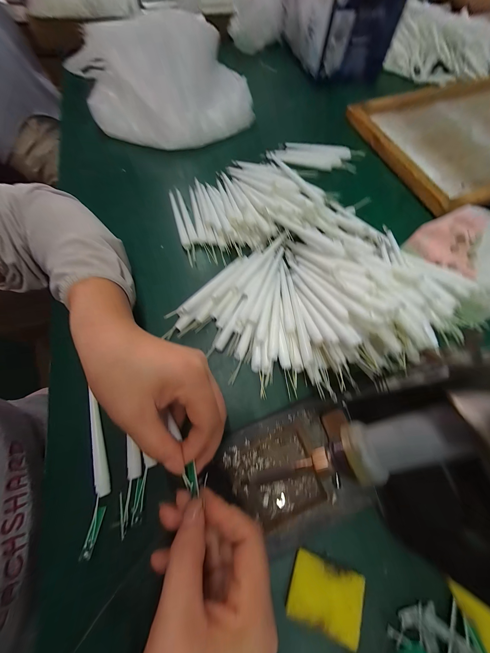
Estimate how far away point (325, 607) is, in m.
0.174
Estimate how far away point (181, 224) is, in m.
0.320
